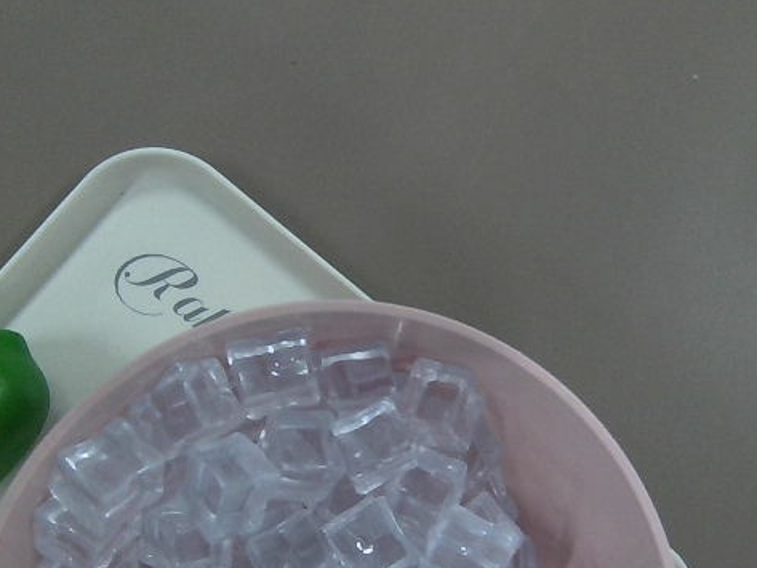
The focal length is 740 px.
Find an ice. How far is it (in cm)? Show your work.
Pixel: (368, 540)
Endpoints: (345, 567), (400, 532)
Size in the image = sqrt((400 - 345)^2 + (567 - 532)^2) = 65 px
Physical size: about 2.0 cm
Depth = focal length * physical size / size in the image = 740 * 2.0 / 65 = 22.8 cm
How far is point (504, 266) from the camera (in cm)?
31.4
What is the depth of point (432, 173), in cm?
31.3
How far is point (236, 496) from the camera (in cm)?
21.9
